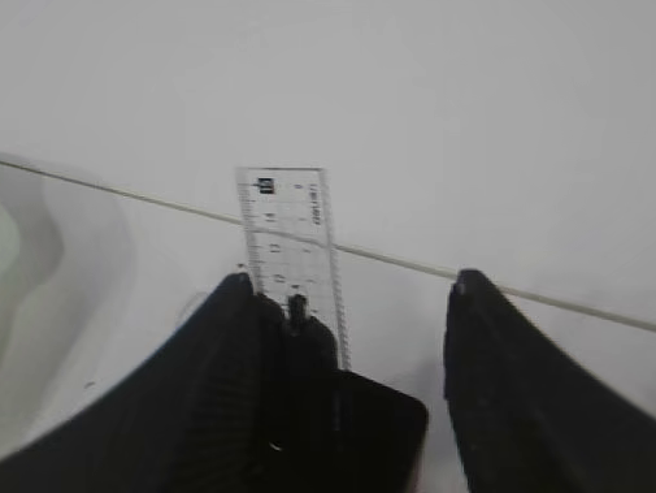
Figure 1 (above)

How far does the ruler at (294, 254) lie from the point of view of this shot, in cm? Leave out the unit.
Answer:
18.5
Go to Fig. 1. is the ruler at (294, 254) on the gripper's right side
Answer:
No.
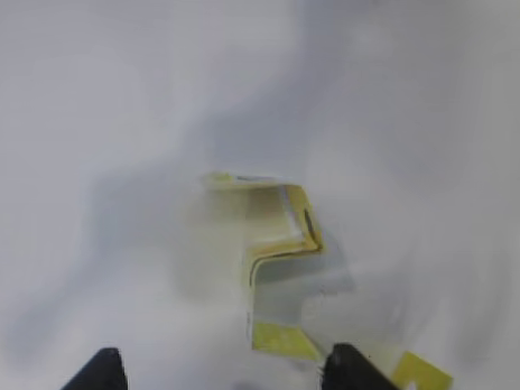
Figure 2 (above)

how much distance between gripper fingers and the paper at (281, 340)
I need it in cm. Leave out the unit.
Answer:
7.2
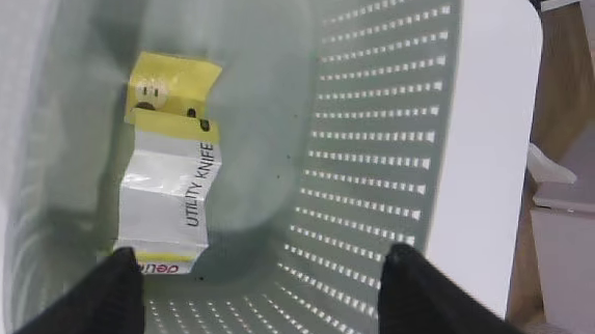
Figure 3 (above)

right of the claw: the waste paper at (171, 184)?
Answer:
No.
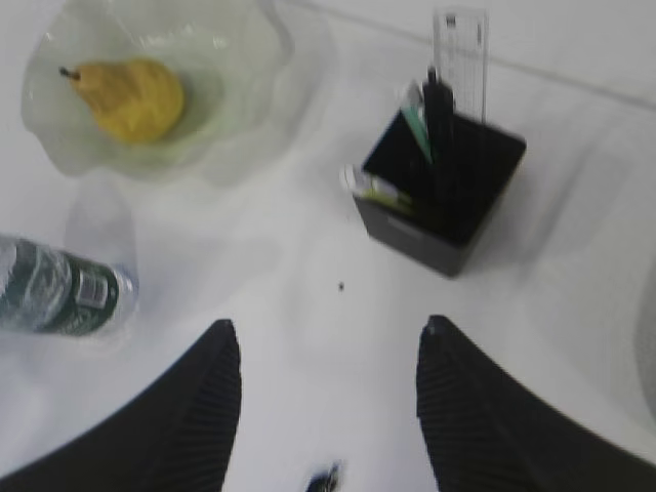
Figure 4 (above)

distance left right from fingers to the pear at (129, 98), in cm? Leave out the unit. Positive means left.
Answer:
+14.7
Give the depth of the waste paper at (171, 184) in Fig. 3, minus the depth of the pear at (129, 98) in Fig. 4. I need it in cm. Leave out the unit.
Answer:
-17.4
